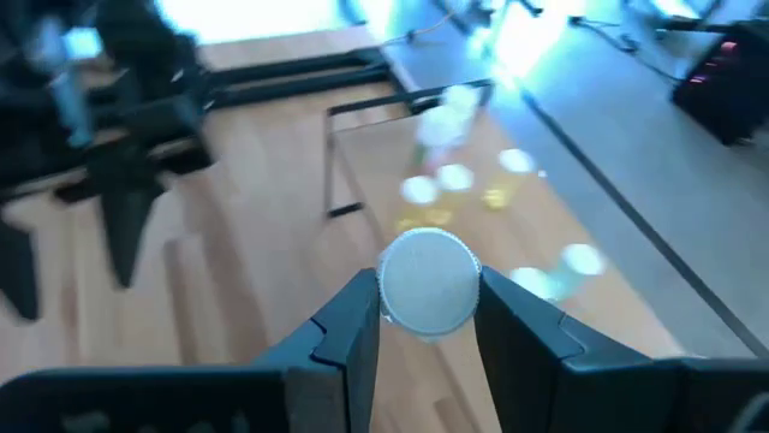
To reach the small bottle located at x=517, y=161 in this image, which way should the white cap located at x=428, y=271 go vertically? Up
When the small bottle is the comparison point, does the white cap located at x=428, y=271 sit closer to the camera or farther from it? Closer
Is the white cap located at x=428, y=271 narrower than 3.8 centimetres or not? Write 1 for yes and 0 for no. 1
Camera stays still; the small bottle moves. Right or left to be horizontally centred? Left
